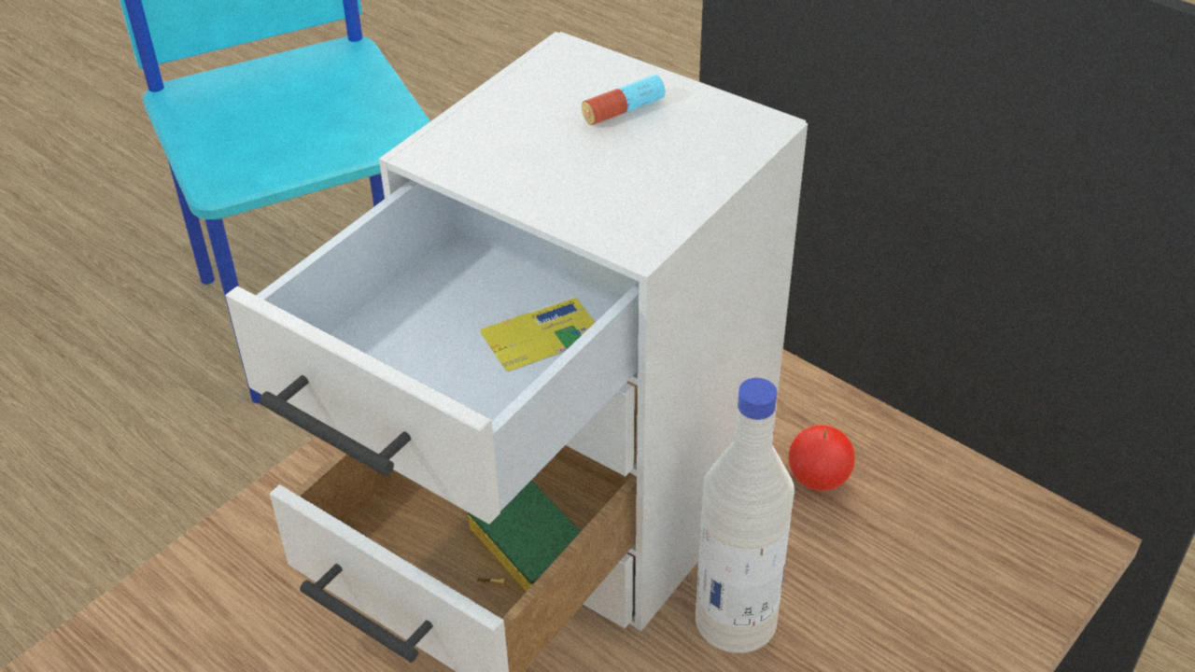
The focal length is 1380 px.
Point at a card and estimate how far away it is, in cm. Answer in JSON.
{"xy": [538, 333], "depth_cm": 109.3}
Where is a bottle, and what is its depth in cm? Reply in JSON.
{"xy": [744, 530], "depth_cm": 113.9}
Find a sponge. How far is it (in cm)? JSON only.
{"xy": [527, 534], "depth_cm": 118.2}
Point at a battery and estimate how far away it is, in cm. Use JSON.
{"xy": [623, 99], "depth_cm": 112.2}
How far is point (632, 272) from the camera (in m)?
0.990
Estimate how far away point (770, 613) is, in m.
1.234
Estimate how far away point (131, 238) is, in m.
2.925
